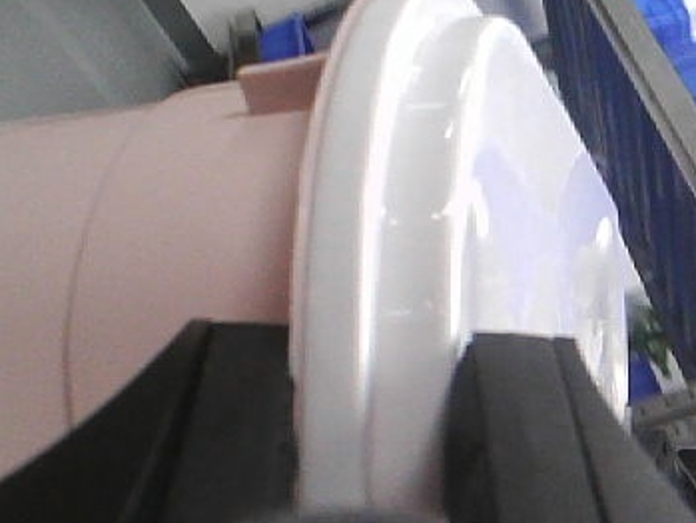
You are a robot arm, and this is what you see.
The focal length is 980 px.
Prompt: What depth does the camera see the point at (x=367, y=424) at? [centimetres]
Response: roughly 10.6 centimetres

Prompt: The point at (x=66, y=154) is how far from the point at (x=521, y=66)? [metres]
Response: roughly 0.089 metres

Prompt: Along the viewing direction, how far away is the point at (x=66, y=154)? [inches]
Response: roughly 7.5 inches

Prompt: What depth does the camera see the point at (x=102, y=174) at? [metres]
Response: roughly 0.180 metres

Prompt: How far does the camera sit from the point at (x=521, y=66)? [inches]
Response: roughly 6.4 inches

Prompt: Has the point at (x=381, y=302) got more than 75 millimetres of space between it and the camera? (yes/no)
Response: yes

